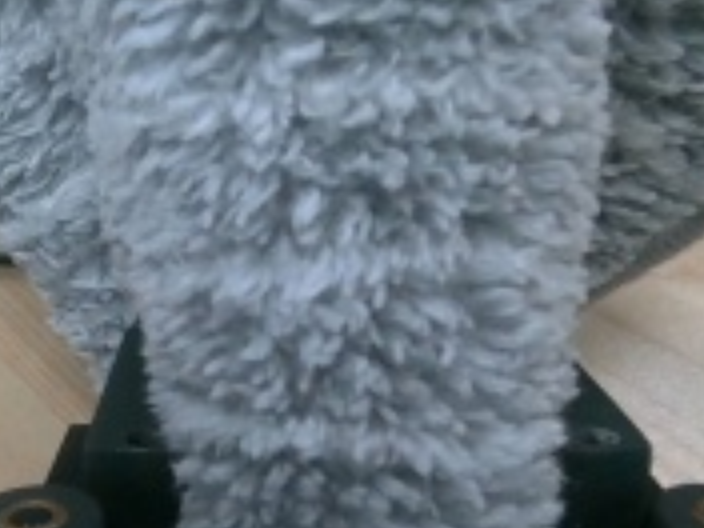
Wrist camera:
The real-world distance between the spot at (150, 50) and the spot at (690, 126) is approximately 5.1 centimeters.
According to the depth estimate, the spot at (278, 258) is 6.7 centimeters from the camera.
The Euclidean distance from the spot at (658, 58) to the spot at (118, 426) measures 5.9 centimeters.
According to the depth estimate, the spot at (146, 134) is 6.6 centimeters from the camera.
